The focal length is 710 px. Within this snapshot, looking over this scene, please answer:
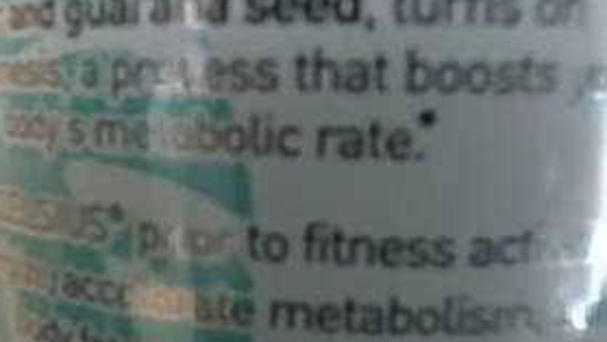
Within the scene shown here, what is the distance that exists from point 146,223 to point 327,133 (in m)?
0.013

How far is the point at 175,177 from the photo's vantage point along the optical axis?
44mm

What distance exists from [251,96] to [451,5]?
0.013 metres

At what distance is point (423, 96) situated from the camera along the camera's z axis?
44mm

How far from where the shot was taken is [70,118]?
46mm

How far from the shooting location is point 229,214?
0.044 metres

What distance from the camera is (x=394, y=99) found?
44 mm

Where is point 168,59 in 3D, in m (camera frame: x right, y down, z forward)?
(-0.009, -0.007, 0.044)

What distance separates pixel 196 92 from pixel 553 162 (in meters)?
0.023

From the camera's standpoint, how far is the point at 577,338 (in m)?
0.048

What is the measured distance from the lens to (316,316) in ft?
0.145

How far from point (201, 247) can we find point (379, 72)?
0.015m

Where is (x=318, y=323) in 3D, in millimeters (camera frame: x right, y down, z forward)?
(1, 10, 44)

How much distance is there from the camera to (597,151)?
0.048 meters

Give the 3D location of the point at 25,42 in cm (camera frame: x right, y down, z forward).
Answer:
(-1.9, -0.9, 4.8)

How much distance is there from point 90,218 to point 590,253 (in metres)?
0.033

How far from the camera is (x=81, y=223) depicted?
46mm
